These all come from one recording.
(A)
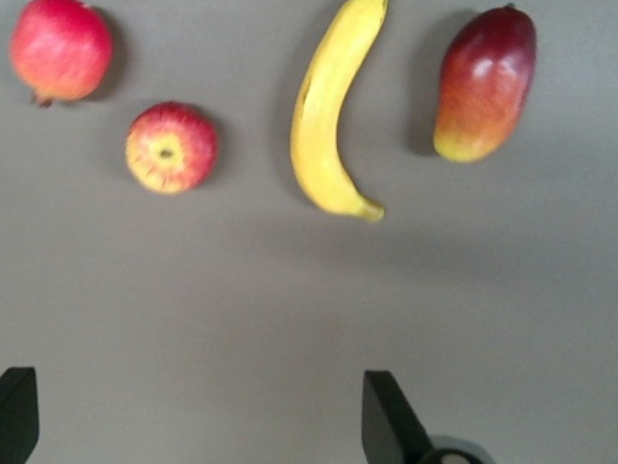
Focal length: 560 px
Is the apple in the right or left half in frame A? left
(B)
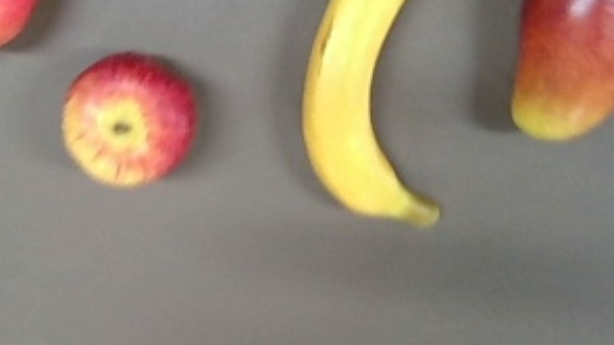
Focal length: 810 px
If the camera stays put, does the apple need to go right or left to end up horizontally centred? right
